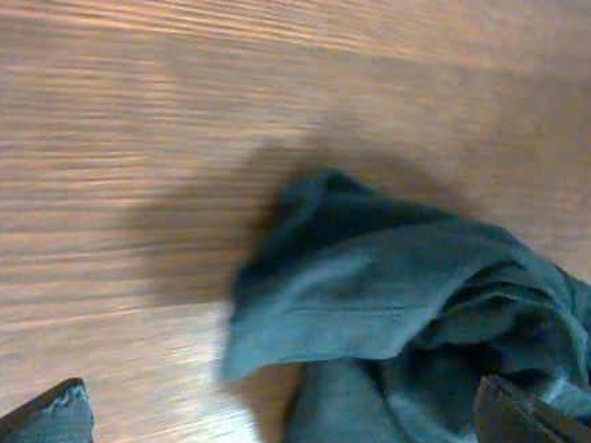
- distance from fingertips to the cloth at column 395, row 293? Round it. Tell me briefly.
- The separation between the fingertips and the cloth at column 395, row 293 measures 8 centimetres.
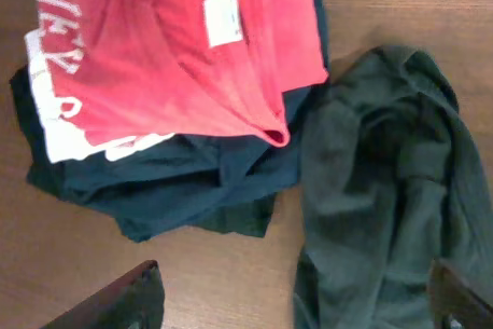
- distance from fingertips to the cloth at column 398, row 210? Round it. Tell me briefly.
- The separation between the fingertips and the cloth at column 398, row 210 measures 24 centimetres.
